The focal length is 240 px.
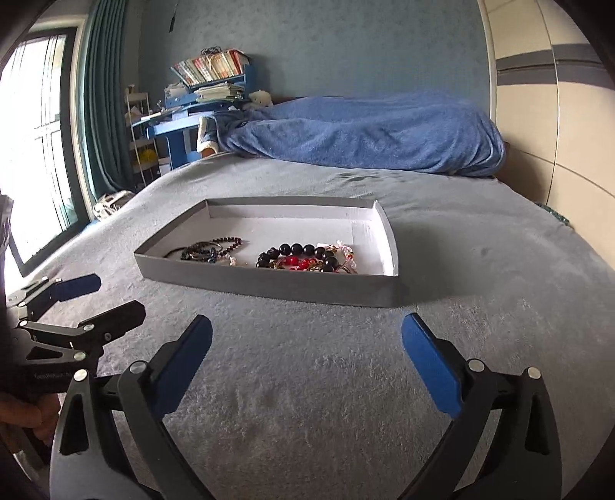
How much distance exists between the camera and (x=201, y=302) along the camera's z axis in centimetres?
21.7

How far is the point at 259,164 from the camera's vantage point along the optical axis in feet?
2.826

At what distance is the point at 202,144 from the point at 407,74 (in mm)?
1517

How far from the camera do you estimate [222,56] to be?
1.209 meters

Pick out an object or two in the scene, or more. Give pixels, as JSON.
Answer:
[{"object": "window", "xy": [35, 135]}]

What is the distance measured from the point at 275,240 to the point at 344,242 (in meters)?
0.094

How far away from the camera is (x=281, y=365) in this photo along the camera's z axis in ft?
0.520

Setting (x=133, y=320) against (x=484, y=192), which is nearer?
(x=133, y=320)

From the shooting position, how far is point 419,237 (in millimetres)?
326

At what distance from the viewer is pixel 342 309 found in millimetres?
208

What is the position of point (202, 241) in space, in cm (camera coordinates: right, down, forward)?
(-14.3, -1.5, 31.0)

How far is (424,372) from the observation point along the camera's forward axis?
3.21 inches

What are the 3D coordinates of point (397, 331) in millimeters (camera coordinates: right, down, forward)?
(78, 66, 180)

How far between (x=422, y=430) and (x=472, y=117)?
109.3 centimetres

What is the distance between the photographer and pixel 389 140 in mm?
843

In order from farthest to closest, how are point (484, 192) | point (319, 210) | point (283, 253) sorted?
point (484, 192) > point (319, 210) > point (283, 253)

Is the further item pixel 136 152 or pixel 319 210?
pixel 136 152

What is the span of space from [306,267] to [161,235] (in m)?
0.209
